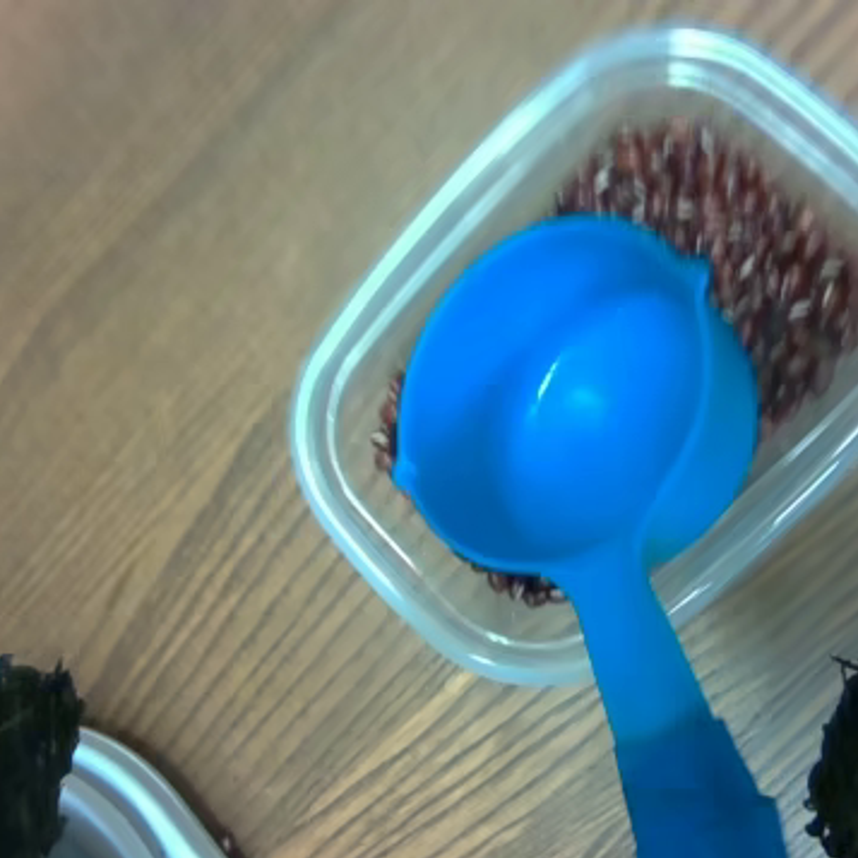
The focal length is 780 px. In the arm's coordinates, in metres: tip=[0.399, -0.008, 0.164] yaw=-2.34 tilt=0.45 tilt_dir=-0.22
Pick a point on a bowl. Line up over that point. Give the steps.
Bowl: at (674, 70)
Where the gripper would land: (587, 510)
Offset right in the picture ≈ 0.025 m
Offset up in the picture ≈ 0.117 m
Picture right, in the arm's axes = (cos(yaw), sin(yaw)) = (cos(-2.34), sin(-2.34)) = (-0.696, -0.718)
Picture up, in the arm's axes = (-sin(yaw), cos(yaw)) = (0.718, -0.696)
Move = offset right · picture right + offset up · picture up = 0.025 · (-0.696, -0.718) + 0.117 · (0.718, -0.696) = (0.067, -0.099) m
Goal = tip + move = (0.399, -0.008) + (0.067, -0.099) = (0.466, -0.107) m
Distance to move = √(0.067² + (-0.099)²) = 0.120 m
Lined up before the move (within 0.02 m)? 0.120 ≥ 0.02, so no
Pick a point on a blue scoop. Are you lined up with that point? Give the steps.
Blue scoop: at (515, 491)
Where the gripper would land: (587, 510)
Offset right in the picture ≈ -0.013 m
Offset up in the picture ≈ 0.014 m
Picture right, in the arm's axes = (cos(yaw), sin(yaw)) = (cos(-2.34), sin(-2.34)) = (-0.696, -0.718)
Picture up, in the arm's axes = (-sin(yaw), cos(yaw)) = (0.718, -0.696)
Move = offset right · picture right + offset up · picture up = -0.013 · (-0.696, -0.718) + 0.014 · (0.718, -0.696) = (0.019, 0.000) m
Goal = tip + move = (0.399, -0.008) + (0.019, 0.000) = (0.418, -0.008) m
Distance to move = √(0.019² + 0.000²) = 0.019 m
Lined up (within 0.02 m)? 0.019 < 0.02, so yes
